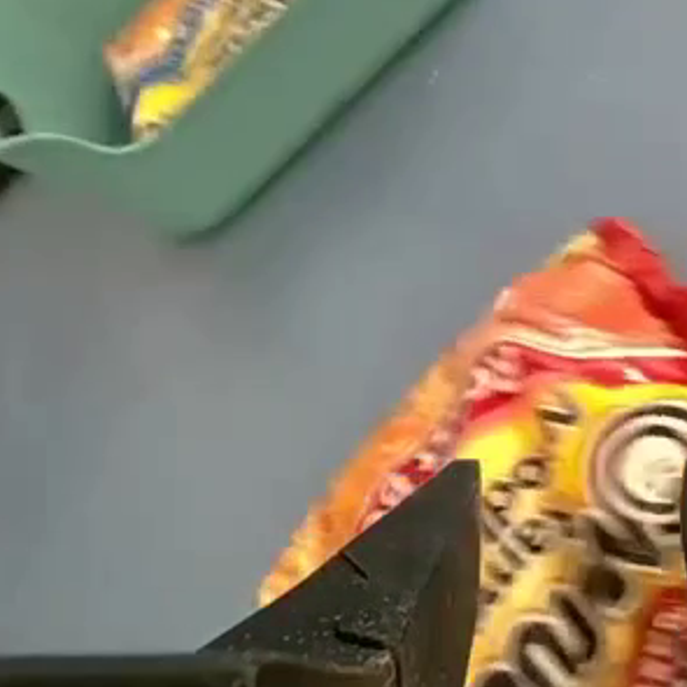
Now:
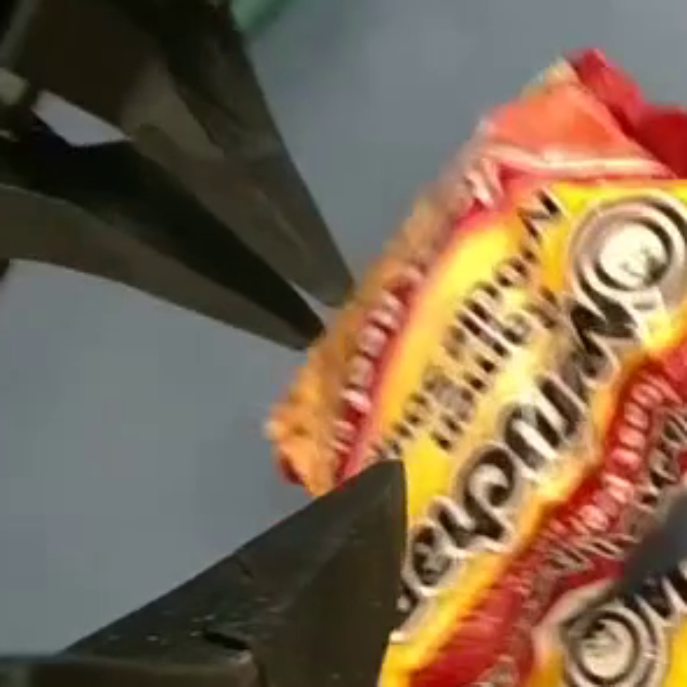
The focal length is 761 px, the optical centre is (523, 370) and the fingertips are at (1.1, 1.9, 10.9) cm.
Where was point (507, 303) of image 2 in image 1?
[524, 505]
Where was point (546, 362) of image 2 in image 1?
[564, 575]
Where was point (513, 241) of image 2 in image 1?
[531, 439]
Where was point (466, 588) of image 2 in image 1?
out of view
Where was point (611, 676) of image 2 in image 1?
out of view
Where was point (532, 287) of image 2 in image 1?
[551, 489]
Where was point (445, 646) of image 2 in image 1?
out of view
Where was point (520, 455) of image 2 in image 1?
[533, 682]
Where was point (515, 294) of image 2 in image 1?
[534, 495]
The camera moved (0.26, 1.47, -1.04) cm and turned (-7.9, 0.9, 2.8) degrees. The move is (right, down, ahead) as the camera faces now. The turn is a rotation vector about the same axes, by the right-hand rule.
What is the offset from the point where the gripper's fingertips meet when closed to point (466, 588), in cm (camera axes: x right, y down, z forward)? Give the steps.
In image 1: out of view, so can't triangulate
Estimated depth ≈ 13.7 cm
Right of the camera = (x − centre x) × depth ÷ focal length = (466 − 523) × 13.7 ÷ 761 = -1.0 cm
Down from the camera = (y − centre y) × depth ÷ focal length = (588 − 370) × 13.7 ÷ 761 = 3.9 cm
Offset = (right, down, depth) − fingertips = (-1.0, 3.9, 13.7) − (1.1, 1.9, 10.9) = (-2.1, 2.0, 2.8) cm
If I closed now, would that point be between the fingertips? no
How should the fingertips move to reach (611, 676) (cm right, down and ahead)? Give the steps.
In image 1: out of view, so can't triangulate
Estimated depth ≈ 14.1 cm
Right of the camera = (x − centre x) × depth ÷ focal length = (611 − 523) × 14.1 ÷ 761 = 1.6 cm
Down from the camera = (y − centre y) × depth ÷ focal length = (676 − 370) × 14.1 ÷ 761 = 5.7 cm
Offset = (right, down, depth) − fingertips = (1.6, 5.7, 14.1) − (1.1, 1.9, 10.9) = (0.5, 3.8, 3.2) cm
If I closed now, would that point be between the fingertips? no
